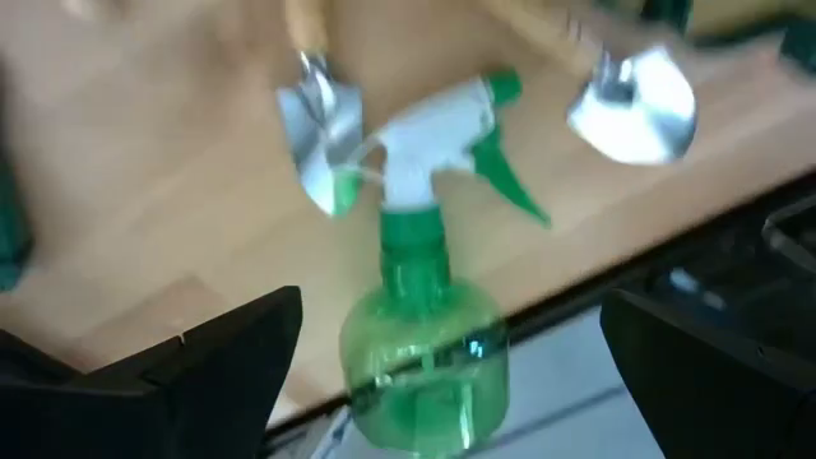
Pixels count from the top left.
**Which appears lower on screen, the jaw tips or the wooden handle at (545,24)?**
the jaw tips

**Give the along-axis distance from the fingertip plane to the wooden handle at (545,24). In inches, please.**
3.7 inches

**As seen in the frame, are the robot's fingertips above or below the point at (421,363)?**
above

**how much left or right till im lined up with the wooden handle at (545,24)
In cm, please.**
4.5 centimetres to the right

